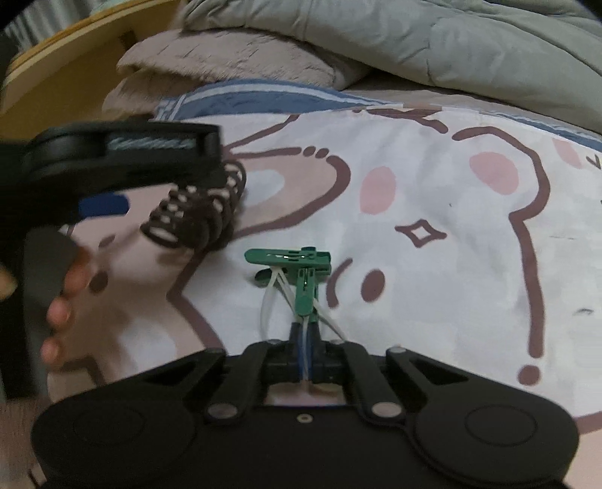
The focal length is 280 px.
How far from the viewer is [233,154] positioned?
279mm

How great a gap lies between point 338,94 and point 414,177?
195 mm

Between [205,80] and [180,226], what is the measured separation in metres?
0.297

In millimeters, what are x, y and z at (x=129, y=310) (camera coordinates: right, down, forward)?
(-138, 39, 185)

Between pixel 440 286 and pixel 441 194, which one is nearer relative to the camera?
pixel 440 286

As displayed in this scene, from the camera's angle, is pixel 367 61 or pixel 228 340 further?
pixel 367 61

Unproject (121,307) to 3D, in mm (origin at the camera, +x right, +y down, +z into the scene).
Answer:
(-149, 37, 186)

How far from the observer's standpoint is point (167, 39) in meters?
0.325

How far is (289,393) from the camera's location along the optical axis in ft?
0.428

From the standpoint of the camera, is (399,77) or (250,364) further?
(399,77)

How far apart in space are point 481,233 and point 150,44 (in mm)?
563

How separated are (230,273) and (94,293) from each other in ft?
0.438

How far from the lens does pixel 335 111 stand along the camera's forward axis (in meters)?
0.279

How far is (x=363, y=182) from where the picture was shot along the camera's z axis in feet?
0.714

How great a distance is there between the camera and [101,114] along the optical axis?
1.864 feet

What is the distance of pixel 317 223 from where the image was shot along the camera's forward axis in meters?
0.205

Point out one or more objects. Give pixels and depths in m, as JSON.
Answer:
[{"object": "coil", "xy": [199, 211], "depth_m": 0.191}, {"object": "green plastic clothes peg", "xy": [301, 271], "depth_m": 0.159}]

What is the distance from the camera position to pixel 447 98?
0.327m
